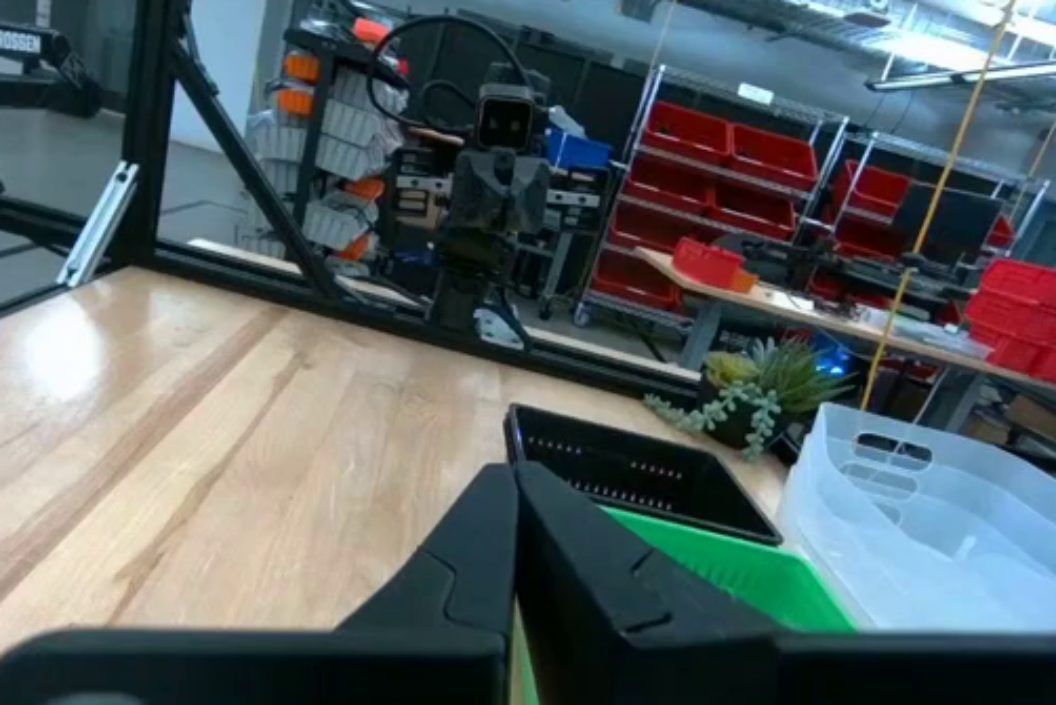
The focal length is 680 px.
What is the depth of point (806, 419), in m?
0.663
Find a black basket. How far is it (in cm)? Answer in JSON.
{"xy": [653, 476], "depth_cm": 48.0}
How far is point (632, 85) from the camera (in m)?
4.185
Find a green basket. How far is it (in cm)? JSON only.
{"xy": [764, 575], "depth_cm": 35.5}
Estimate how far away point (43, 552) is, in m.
0.316
